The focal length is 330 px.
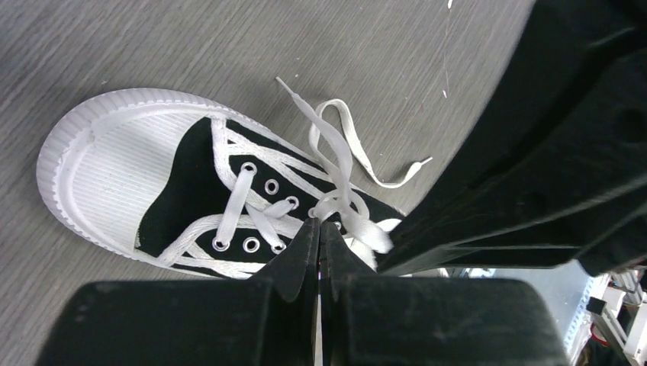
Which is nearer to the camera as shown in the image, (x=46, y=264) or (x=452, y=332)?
(x=452, y=332)

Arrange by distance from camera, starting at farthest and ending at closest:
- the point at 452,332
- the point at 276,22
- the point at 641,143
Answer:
1. the point at 276,22
2. the point at 641,143
3. the point at 452,332

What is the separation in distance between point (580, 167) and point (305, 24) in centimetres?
19.9

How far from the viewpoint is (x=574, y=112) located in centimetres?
7.9

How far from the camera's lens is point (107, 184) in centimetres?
14.6

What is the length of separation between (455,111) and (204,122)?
0.26 metres

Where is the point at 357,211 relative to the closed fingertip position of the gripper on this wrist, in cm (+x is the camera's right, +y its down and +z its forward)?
(2.1, -0.4, 2.1)

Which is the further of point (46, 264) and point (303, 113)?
point (303, 113)

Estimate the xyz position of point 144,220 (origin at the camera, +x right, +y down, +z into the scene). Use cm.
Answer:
(-8.6, 1.8, 15.7)

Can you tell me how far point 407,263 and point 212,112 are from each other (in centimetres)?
12.1

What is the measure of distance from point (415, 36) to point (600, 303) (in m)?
0.71

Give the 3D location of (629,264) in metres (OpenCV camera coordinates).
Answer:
(0.101, 0.027, 0.108)

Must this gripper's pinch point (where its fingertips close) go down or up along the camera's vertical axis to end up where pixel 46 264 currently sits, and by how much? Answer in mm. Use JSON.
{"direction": "down", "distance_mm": 24}

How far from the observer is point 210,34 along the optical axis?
0.20 metres

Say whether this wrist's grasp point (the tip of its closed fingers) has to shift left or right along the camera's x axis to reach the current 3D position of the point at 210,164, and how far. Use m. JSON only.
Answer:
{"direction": "left", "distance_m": 0.055}

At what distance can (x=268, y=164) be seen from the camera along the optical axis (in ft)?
0.59

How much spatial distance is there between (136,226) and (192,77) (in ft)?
0.31

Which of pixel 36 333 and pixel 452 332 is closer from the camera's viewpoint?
pixel 452 332

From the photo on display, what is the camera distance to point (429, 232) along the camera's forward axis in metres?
0.12

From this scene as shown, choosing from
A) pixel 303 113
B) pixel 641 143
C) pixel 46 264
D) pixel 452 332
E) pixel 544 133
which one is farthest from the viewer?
pixel 303 113

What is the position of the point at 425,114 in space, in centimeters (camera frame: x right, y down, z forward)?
(9.7, -6.6, 31.2)

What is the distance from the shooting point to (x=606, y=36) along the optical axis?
71mm

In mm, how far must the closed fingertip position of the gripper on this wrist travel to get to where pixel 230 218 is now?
49

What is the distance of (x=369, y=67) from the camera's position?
0.27 meters

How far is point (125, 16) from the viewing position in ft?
0.57

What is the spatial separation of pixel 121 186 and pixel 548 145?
0.540 feet

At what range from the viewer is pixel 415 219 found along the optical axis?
0.432ft
